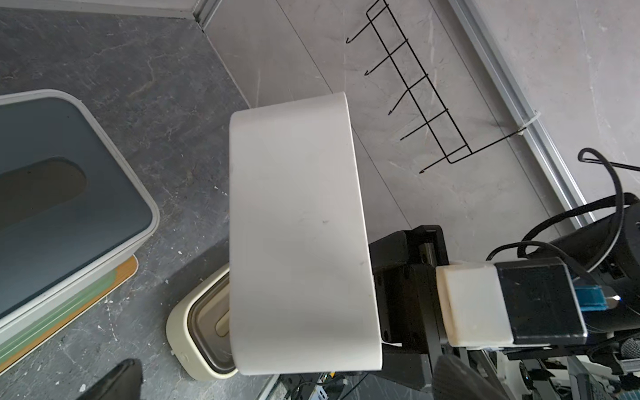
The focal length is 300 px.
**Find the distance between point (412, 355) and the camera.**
17.7cm.

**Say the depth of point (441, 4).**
58.5cm.

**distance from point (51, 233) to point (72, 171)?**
4.4cm.

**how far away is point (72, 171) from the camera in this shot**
19.2cm.

